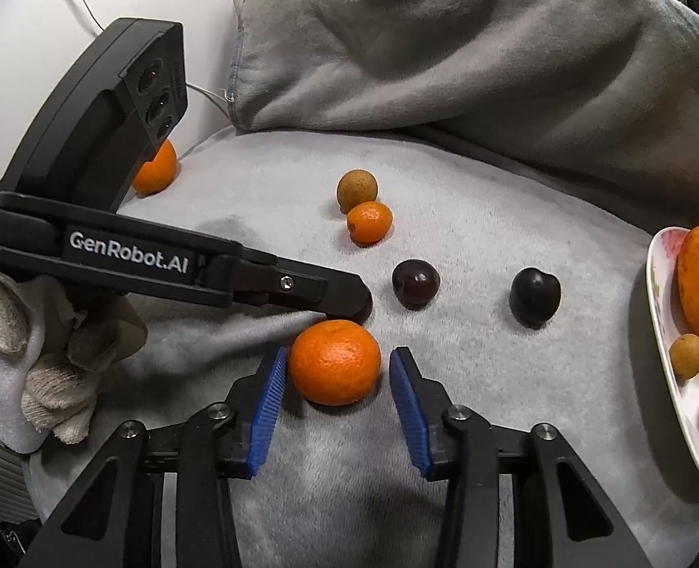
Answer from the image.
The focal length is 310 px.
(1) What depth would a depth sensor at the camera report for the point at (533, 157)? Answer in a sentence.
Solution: The point at (533, 157) has a depth from the camera of 7.9 inches.
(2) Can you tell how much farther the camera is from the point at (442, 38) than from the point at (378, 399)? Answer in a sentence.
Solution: The point at (442, 38) is farther from the camera than the point at (378, 399) by 1.9 inches.
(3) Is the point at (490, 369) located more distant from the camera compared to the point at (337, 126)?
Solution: no
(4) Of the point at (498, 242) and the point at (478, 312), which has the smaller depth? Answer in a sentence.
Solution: In the comparison between the point at (498, 242) and the point at (478, 312), the closer to the camera is the point at (478, 312).
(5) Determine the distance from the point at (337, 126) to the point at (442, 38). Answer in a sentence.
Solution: Measured in 3D, the distance from the point at (337, 126) to the point at (442, 38) is 5.4 inches.
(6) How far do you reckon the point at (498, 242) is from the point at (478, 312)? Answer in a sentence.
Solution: The actual distance between the point at (498, 242) and the point at (478, 312) is close to 2.1 inches.
